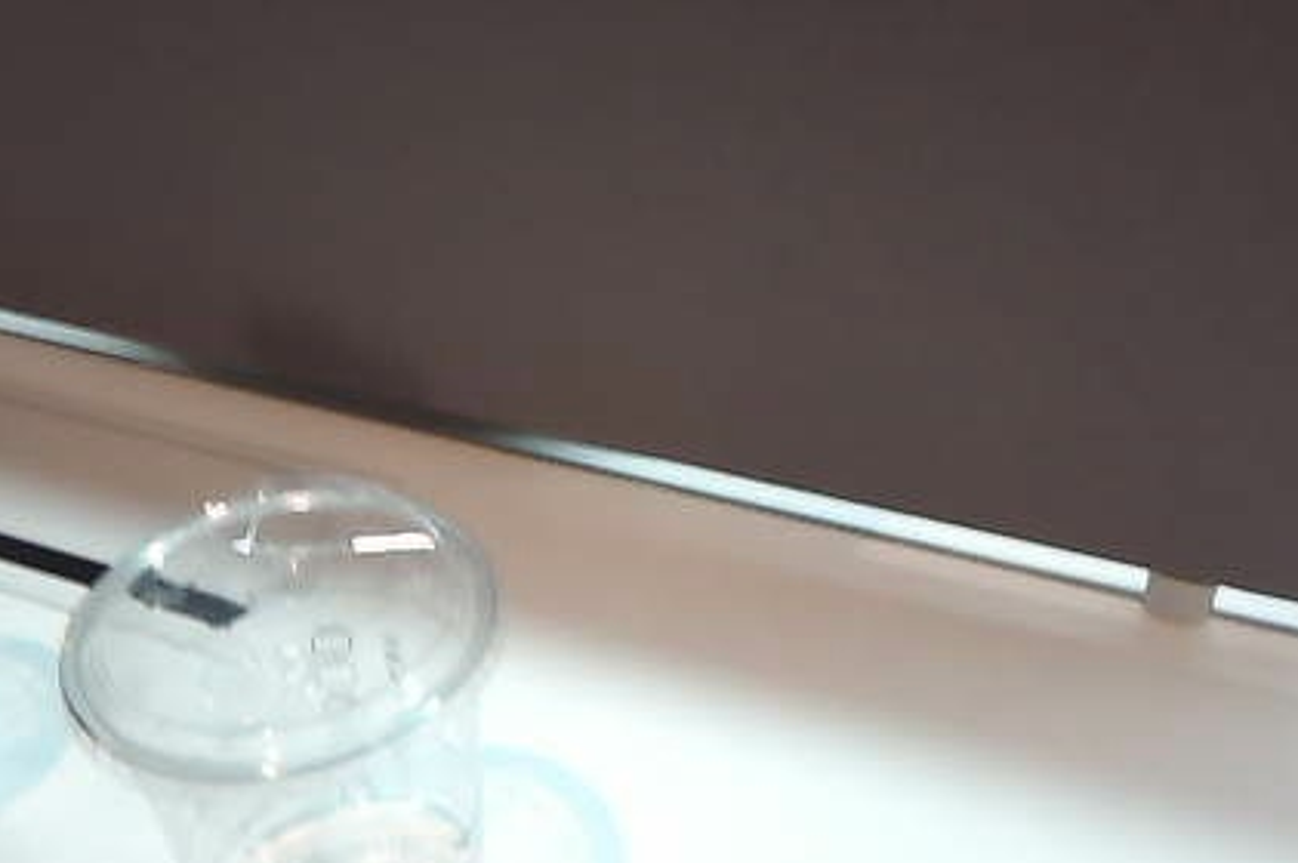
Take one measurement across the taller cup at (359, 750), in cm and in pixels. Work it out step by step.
Real span: about 8.2 cm
Opposite edges: (176, 861), (483, 676)
Apparent span = sqrt((483 - 176)^2 + (861 - 676)^2) = 358 px
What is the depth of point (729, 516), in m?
0.568
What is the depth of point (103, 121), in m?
0.573
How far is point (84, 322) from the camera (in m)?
0.667
